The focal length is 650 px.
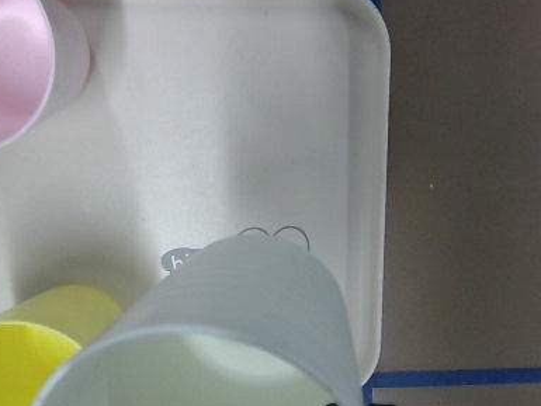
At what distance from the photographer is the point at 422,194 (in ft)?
1.135

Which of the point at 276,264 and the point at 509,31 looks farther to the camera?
the point at 509,31

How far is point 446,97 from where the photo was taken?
1.099ft

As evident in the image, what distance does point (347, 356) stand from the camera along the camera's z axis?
162 millimetres

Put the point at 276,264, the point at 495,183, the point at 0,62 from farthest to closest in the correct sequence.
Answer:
the point at 495,183 → the point at 0,62 → the point at 276,264

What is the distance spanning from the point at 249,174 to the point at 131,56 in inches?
3.25

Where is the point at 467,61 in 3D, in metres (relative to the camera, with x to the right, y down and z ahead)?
(0.101, -0.073, 0.331)

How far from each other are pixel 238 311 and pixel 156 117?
0.687 feet

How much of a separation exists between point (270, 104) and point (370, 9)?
0.224ft

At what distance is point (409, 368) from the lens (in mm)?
366

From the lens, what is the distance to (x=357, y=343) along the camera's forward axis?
0.359 meters

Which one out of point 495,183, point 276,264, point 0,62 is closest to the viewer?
point 276,264

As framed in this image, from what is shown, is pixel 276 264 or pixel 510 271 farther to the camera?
pixel 510 271

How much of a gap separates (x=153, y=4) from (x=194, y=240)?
12.1 cm

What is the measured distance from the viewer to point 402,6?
0.326 m

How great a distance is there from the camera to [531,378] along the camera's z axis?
1.204 ft

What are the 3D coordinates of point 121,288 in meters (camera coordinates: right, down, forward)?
(-0.079, 0.046, 0.356)

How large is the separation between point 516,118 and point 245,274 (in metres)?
0.221

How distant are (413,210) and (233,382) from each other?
0.169 m

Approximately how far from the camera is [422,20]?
0.327 meters

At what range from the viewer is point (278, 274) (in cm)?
18.1

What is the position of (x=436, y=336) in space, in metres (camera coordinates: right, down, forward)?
(0.094, 0.076, 0.362)

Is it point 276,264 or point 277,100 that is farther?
point 277,100
